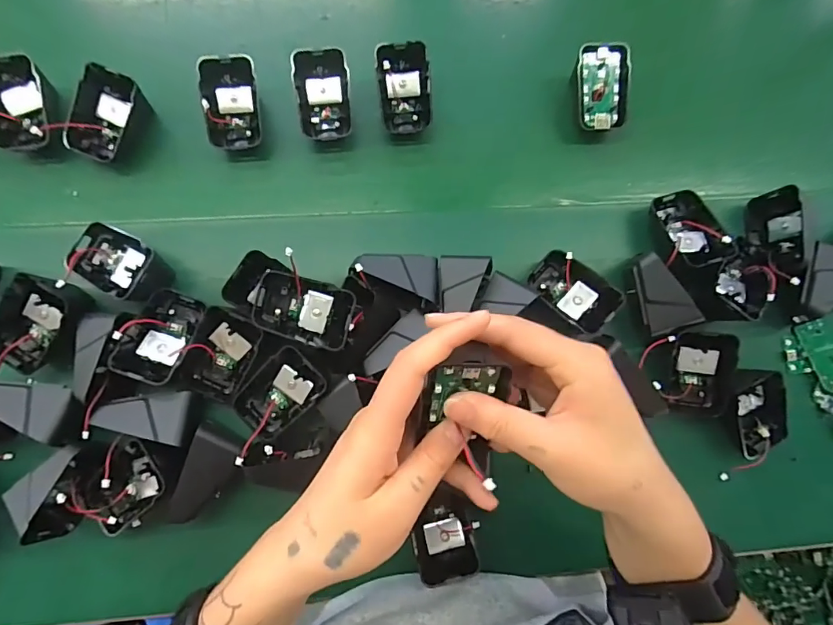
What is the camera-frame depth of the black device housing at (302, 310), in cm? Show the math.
Edge pixels: (248, 296), (349, 329)
Physical size across the line of sight ≈ 7.6 cm
Size in pixels = √((349 − 248)² + (329 − 296)²) = 106 px
Focal length ≈ 460 px
Distance = focal length × physical size / size in pixels = 460 × 7.6 / 106 = 33.0 cm
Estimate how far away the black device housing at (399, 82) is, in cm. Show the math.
Edge pixels: (400, 43), (408, 135)
Physical size across the line of sight ≈ 7.7 cm
Size in pixels = √((408 − 400)² + (135 − 43)²) = 92 px
Distance = focal length × physical size / size in pixels = 460 × 7.7 / 92 = 38.5 cm
